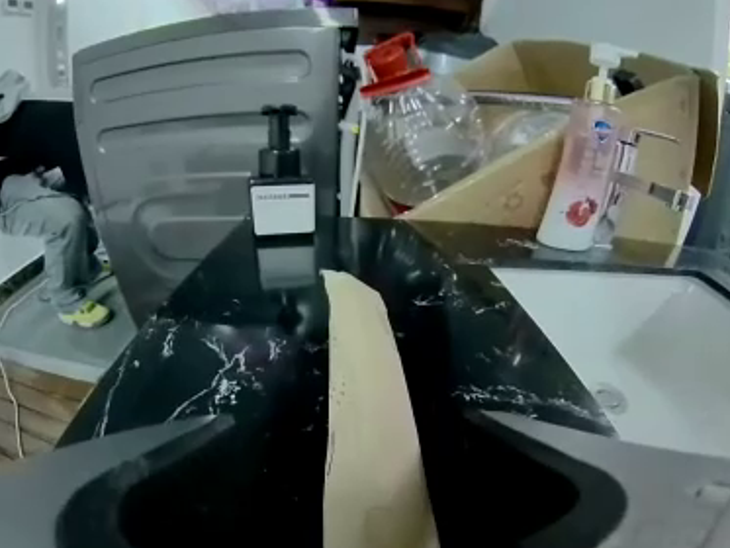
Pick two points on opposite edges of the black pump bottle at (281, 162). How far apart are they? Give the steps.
True span ≈ 13.8 cm
Edge pixels: (281, 104), (281, 235)
Apparent span = 235 − 104 = 131 px
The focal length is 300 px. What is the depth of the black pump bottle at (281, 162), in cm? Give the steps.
Distance = focal length × true span / apparent span = 300 × 13.8 / 131 = 31.6 cm
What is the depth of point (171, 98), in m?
0.405
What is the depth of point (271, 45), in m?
0.383
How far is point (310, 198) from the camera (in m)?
0.303
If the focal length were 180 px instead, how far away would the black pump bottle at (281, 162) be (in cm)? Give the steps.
Distance = focal length × true span / apparent span = 180 × 13.8 / 131 = 19.0 cm
